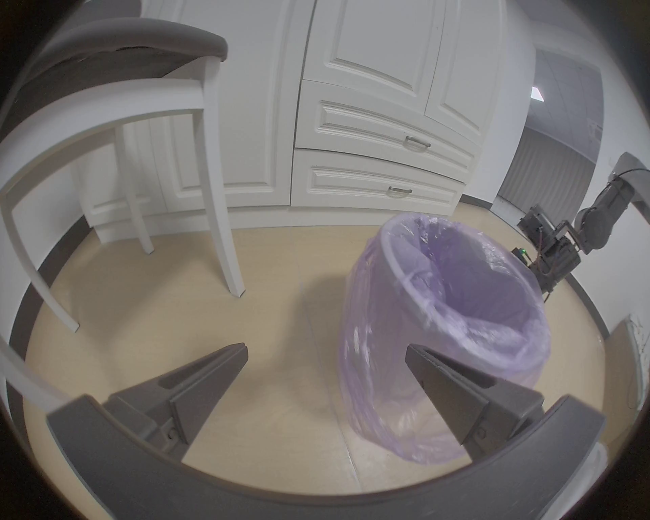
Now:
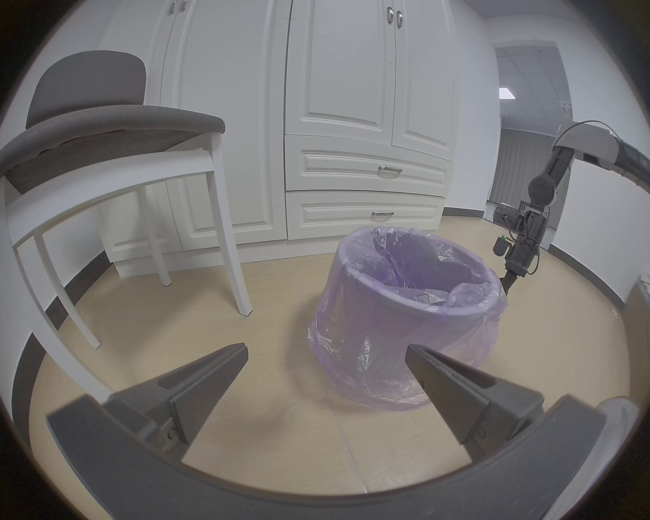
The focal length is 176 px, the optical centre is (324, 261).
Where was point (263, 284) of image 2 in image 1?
[259, 257]
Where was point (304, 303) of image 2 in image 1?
[306, 284]
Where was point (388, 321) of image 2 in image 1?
hidden
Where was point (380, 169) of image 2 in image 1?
[407, 138]
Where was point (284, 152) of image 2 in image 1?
[298, 100]
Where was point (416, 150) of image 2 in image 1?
[448, 127]
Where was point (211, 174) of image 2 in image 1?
[200, 113]
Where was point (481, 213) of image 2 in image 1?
[489, 205]
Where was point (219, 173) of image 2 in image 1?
[211, 113]
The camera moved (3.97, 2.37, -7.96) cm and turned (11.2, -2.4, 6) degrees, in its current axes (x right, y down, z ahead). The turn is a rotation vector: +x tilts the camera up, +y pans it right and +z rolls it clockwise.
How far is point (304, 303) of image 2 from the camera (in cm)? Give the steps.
In image 1: (306, 284)
Lens distortion: small
With the camera's turn undone = (306, 284) rotated by (-11.2, 2.4, -6) degrees = (317, 322)
Shift in y = 322 - 303 = 19 px
Pixels from centre = 322 - 261 = 61 px
Depth = (focal length * move down - pixels from centre * move ahead) / shift = (176 * 2.37 - 61 * (-7.96)) / 19 = (417.12 - (-485.56)) / 19 = 902.68 / 19 = 47.5 cm
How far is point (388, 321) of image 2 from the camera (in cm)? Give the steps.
In image 1: hidden, so can't triangulate
Depth by eye: about 15.8 cm
